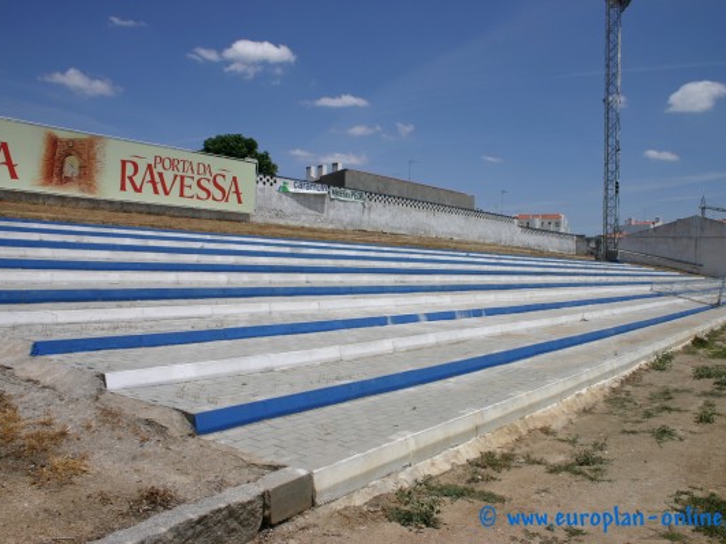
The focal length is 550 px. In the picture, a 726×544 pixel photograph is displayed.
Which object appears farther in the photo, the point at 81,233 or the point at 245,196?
the point at 245,196

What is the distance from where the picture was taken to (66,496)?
2.75 meters

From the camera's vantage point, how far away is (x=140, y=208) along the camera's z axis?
16708mm

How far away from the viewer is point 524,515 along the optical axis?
11.2 feet

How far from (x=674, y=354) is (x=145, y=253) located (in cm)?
965

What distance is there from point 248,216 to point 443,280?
884 cm

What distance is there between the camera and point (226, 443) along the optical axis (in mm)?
3653

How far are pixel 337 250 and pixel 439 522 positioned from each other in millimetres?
11920

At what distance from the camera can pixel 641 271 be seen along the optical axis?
88.2 feet

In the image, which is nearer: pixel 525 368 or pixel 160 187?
pixel 525 368

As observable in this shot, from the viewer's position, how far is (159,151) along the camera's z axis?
1700cm

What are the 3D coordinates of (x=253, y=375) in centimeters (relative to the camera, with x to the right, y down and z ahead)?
(-105, 100, 535)

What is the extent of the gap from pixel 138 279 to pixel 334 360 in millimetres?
3749

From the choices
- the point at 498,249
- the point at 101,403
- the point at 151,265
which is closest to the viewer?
the point at 101,403

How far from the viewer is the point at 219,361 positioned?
5.24 m

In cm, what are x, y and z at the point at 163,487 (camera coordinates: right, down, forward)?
(-106, 115, 296)

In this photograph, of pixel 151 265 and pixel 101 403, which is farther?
pixel 151 265

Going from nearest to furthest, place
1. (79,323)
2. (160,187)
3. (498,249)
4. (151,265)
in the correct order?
(79,323) → (151,265) → (160,187) → (498,249)

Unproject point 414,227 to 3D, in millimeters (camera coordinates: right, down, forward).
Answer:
(2544, -2172, 26936)

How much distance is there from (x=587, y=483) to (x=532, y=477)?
382 mm

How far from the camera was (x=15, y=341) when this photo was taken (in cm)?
480

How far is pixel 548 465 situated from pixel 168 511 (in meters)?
2.97

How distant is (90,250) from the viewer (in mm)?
9333
